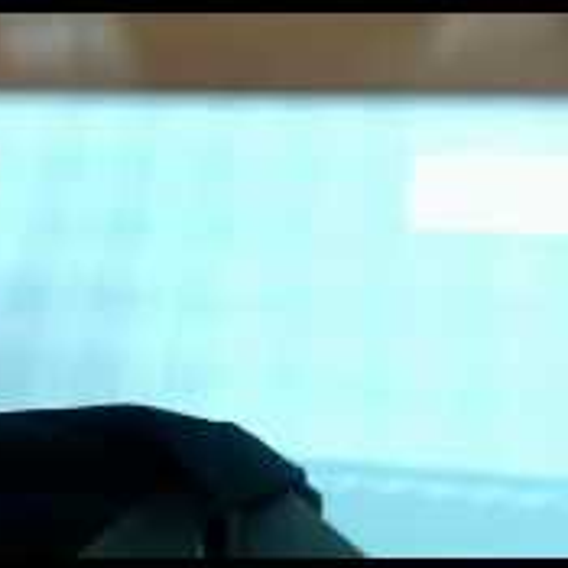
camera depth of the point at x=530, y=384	0.628 m
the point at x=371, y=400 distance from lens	0.621 m
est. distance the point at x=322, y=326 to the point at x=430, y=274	0.108 m
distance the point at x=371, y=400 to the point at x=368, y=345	0.050 m
